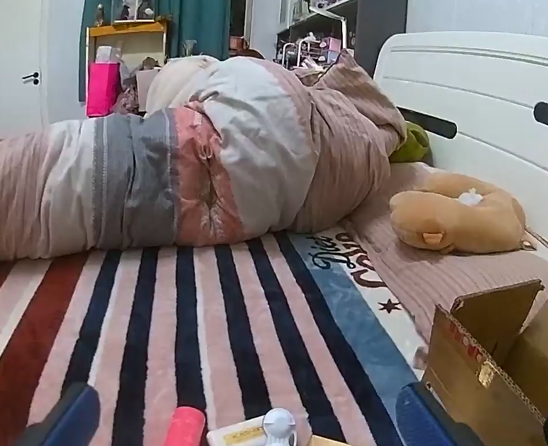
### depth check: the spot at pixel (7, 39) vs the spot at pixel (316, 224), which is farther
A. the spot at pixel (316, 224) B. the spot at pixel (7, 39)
B.

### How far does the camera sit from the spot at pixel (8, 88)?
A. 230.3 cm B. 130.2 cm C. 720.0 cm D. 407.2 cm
A.

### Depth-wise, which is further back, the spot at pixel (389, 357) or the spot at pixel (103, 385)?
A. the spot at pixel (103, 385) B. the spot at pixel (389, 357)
B.

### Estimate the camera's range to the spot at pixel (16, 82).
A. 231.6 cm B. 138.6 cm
A.

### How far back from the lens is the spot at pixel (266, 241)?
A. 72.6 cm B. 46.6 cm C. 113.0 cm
A.

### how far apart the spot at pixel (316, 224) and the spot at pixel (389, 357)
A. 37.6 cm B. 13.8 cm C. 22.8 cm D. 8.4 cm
A.

